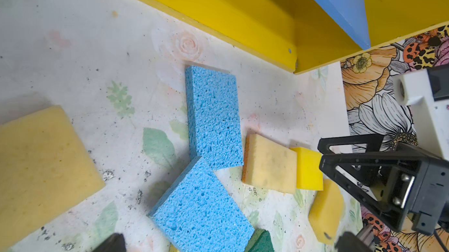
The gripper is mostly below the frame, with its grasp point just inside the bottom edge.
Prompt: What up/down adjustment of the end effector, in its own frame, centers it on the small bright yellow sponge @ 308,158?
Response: You'd move 15.3 cm down.

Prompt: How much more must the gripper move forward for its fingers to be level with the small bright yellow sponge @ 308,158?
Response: About 27.6 cm along the axis.

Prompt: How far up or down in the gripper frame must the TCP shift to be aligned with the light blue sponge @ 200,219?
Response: Shift 10.1 cm down.

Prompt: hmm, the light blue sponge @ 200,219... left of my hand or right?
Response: Left, judging by the image.

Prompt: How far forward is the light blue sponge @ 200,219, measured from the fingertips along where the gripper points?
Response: The light blue sponge @ 200,219 is 10.2 cm ahead.

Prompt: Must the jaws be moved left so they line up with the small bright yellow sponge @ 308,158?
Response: no

